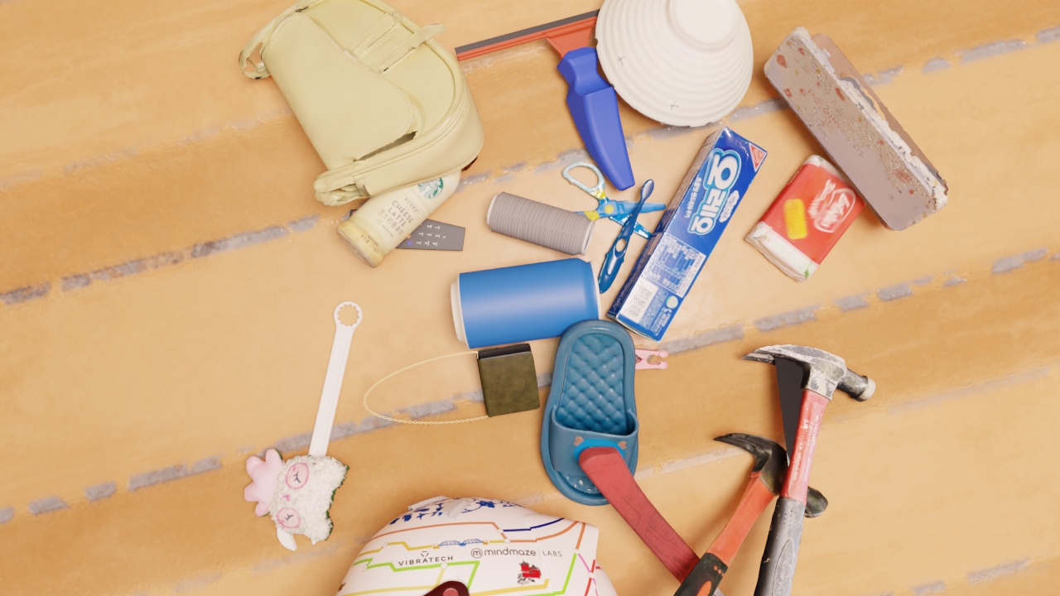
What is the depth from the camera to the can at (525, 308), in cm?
78.0
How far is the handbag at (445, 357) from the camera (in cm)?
79.2
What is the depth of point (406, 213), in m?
0.76
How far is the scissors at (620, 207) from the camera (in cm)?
81.4
